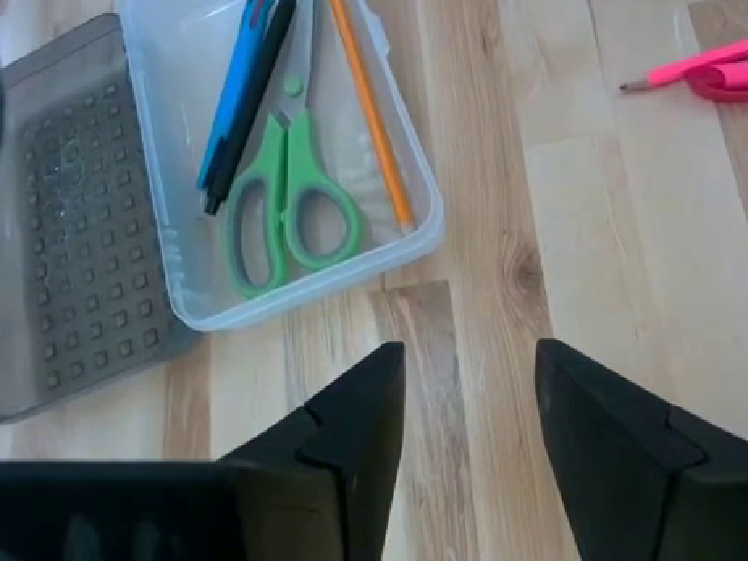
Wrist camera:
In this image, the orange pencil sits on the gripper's left.
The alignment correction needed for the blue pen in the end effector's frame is 116 mm left and 53 mm up.
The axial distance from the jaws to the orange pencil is 184 mm.
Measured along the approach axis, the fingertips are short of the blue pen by 205 mm.
